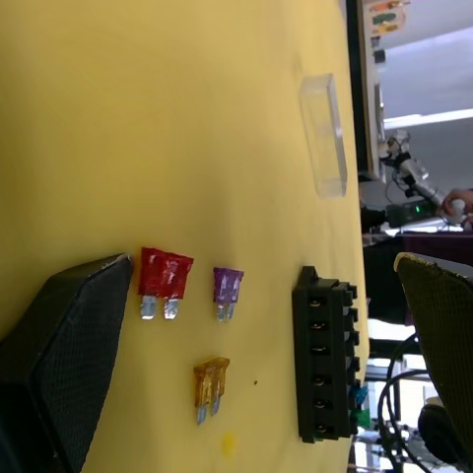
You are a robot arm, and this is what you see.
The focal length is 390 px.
### Would you mind estimating how wide the black fuse box is, in centimeters? Reply in plain English.
About 3 cm.

### Let me know the length of the black fuse box. Measure in centimeters. Reply in plain English.
I'd guess 9 cm.

### How far off is the black fuse box from whoever took this picture, in centimeters? Reply in plain English.
Estimated at 23 cm.

